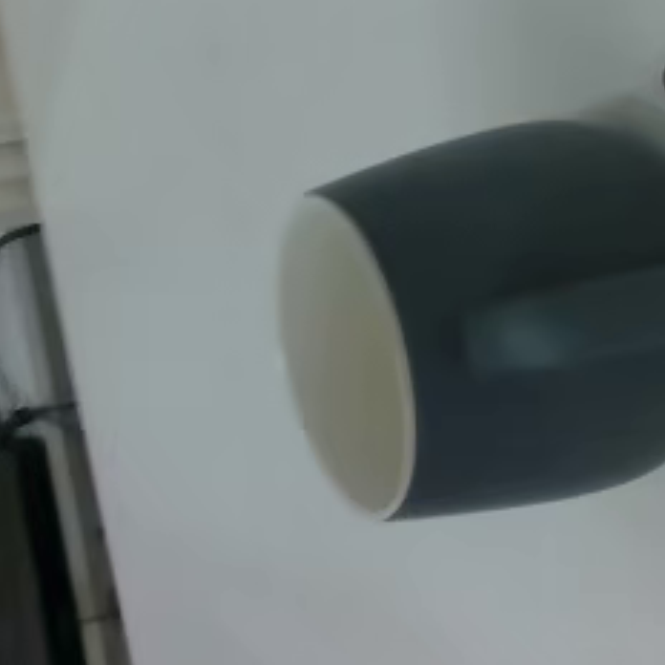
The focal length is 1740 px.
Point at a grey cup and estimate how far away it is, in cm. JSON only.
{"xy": [514, 302], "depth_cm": 36.6}
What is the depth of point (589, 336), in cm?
35.5
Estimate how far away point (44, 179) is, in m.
0.975
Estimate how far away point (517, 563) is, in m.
0.538
